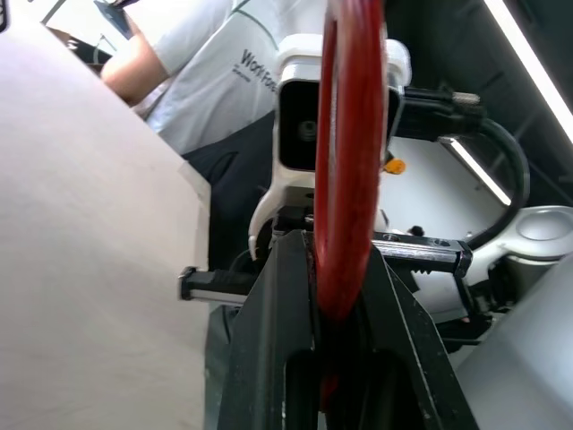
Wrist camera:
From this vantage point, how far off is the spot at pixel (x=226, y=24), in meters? 0.840 m.
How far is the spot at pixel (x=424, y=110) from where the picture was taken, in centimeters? I'd say 12.9 cm.
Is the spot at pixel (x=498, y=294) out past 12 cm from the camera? yep
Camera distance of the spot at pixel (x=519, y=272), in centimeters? About 26.0 cm.
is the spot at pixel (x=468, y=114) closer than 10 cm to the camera nope
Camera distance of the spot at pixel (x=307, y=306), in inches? Looks like 2.4 in.
